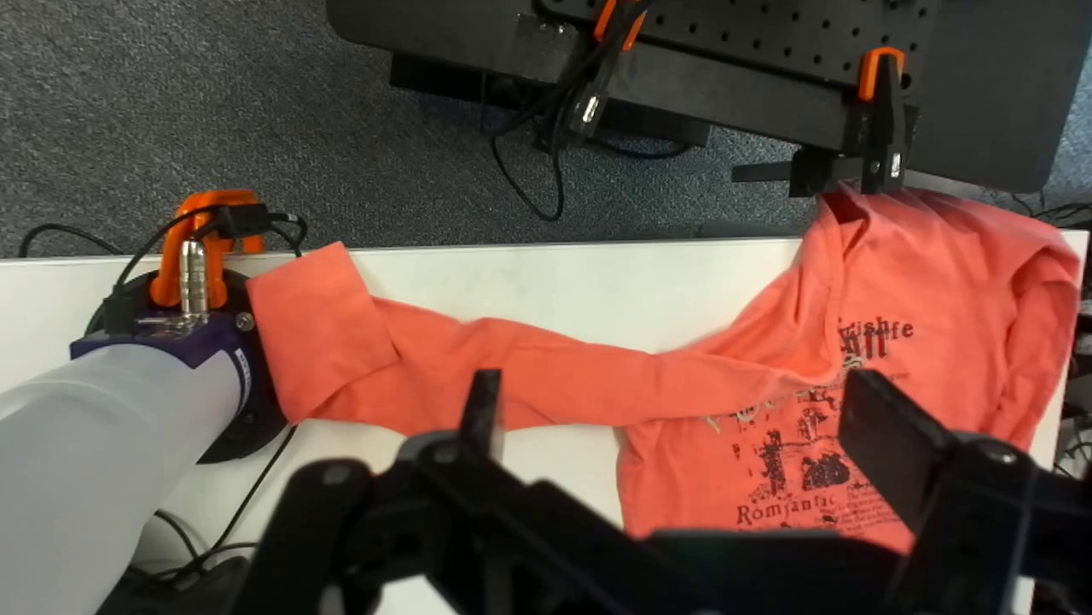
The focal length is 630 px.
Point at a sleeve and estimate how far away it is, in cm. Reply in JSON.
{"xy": [546, 372], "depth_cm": 53.3}
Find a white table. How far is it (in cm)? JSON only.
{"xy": [554, 289], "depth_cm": 54.3}
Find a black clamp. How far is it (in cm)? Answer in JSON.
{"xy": [887, 120], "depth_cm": 47.8}
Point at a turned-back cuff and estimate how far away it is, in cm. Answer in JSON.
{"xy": [323, 330], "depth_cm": 49.3}
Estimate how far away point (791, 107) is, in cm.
49.3
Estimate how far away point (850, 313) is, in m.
0.593
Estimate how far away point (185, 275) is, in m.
0.443
